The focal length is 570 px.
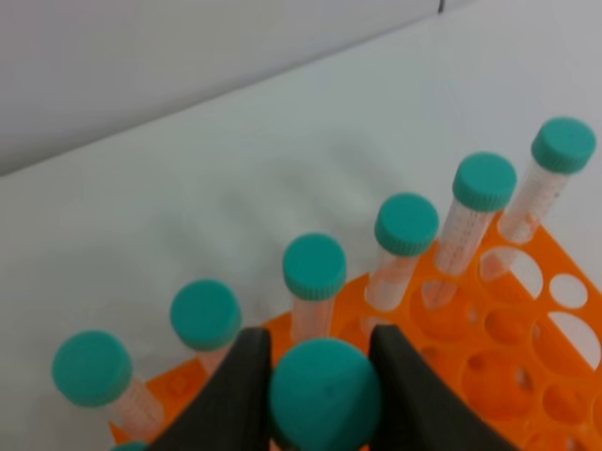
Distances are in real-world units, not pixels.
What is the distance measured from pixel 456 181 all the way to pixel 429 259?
5.6 cm

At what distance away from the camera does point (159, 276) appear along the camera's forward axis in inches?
11.87

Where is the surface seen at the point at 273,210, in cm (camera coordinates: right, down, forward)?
(-1.5, -0.6, 32.3)

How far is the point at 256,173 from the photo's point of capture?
1.110 feet

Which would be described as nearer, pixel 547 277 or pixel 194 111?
pixel 547 277

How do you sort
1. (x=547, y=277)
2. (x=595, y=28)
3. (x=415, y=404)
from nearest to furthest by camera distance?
(x=415, y=404) → (x=547, y=277) → (x=595, y=28)

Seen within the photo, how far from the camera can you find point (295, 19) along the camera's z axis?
1.217ft

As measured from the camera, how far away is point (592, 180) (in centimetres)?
32.1

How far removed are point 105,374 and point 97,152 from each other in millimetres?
221

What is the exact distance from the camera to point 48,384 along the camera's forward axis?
0.271 meters

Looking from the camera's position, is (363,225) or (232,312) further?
(363,225)

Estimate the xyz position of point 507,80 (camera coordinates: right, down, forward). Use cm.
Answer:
(13.3, -9.1, 37.1)

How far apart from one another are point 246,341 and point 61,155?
29.4 cm

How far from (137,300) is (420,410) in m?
0.238

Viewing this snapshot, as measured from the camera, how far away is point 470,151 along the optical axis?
0.340 meters

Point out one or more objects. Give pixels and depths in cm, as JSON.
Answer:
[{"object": "test tube", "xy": [325, 393], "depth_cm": 9.5}]

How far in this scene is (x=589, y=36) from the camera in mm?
388

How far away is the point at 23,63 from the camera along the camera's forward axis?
0.306 meters
